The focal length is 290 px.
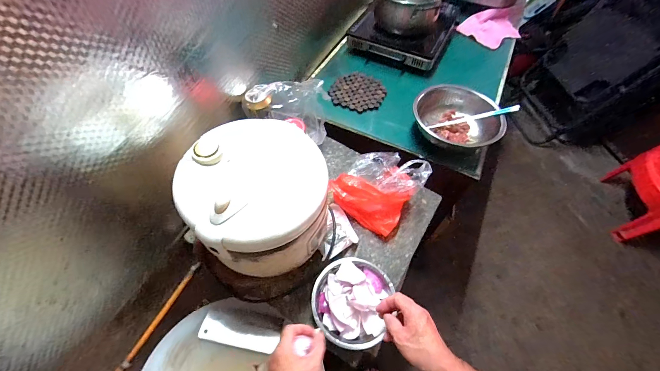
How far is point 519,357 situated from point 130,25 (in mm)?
1727

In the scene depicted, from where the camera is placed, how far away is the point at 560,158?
7.381 ft

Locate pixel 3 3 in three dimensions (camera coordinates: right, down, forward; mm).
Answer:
(-321, -179, 287)

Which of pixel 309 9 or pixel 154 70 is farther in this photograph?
pixel 309 9

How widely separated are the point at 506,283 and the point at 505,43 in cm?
112.7

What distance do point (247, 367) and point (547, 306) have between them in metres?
1.502

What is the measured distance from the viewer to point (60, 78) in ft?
1.159

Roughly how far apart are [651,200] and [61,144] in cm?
247.5

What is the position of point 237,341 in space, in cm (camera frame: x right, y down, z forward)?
(-20.2, 33.9, 63.6)

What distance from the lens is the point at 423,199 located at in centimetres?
75.3

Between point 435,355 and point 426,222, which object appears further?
point 426,222

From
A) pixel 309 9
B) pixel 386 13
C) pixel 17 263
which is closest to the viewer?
pixel 17 263

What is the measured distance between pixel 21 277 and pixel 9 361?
0.484ft

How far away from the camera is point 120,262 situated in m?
0.551

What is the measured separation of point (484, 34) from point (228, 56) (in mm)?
1047

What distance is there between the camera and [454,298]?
4.716ft

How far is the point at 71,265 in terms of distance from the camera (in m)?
0.460

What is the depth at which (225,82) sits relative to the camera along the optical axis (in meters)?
0.646

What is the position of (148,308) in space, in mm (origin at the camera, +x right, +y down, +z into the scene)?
(-423, 286, 681)

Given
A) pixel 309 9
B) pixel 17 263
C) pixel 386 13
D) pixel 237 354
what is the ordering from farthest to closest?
pixel 386 13 > pixel 309 9 > pixel 237 354 > pixel 17 263

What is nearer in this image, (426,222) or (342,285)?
(342,285)

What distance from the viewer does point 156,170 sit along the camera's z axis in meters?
0.548

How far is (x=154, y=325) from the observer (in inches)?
28.59
